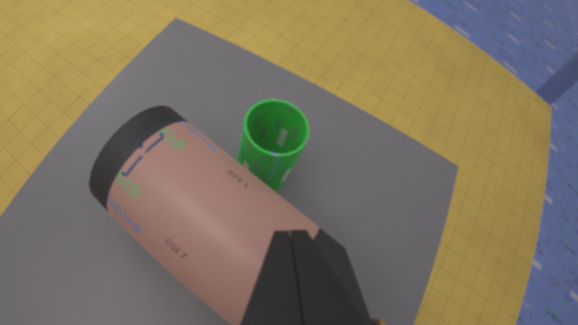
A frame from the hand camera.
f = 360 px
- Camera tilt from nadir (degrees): 29
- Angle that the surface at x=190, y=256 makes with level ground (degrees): 45
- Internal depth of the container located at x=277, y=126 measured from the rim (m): 0.05
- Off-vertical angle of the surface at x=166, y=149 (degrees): 82
